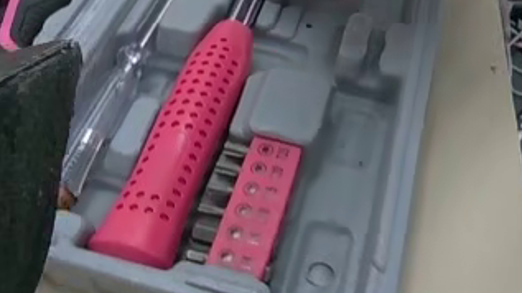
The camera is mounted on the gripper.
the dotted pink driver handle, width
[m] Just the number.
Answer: 0.021
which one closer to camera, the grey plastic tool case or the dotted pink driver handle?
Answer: dotted pink driver handle
